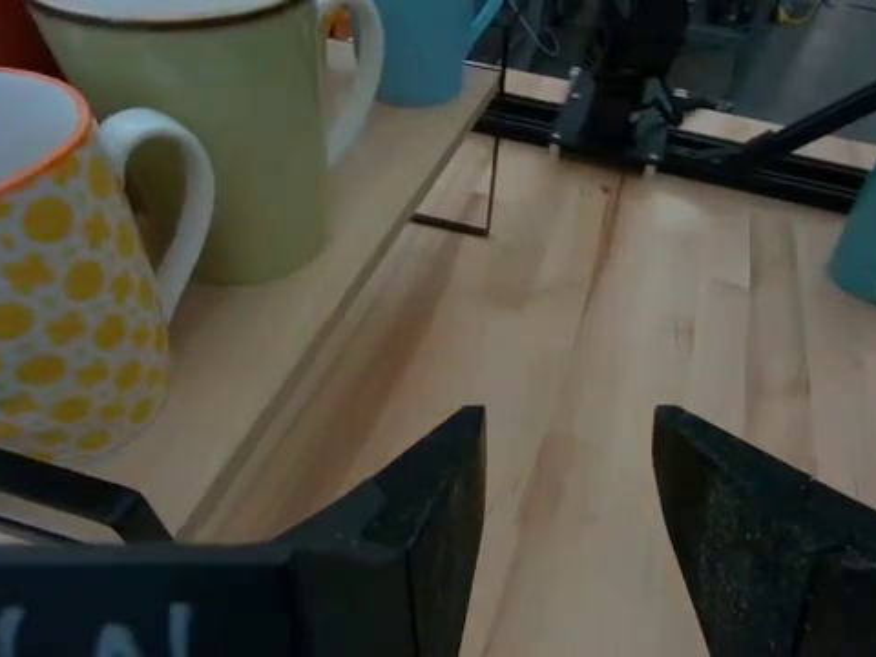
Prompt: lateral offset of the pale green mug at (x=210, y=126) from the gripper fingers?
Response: left by 12.1 centimetres

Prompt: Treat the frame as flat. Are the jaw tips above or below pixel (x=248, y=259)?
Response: below

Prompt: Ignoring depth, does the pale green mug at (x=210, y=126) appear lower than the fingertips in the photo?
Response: no

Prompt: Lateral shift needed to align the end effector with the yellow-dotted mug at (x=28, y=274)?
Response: left by 13.6 centimetres

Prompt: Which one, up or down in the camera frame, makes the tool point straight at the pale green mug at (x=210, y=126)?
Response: up

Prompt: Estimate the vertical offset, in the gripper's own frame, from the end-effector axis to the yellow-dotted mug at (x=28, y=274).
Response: up by 1.9 centimetres

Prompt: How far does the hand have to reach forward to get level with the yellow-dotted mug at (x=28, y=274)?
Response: ~4.7 centimetres

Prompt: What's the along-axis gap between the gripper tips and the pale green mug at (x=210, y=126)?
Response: ~12.1 centimetres

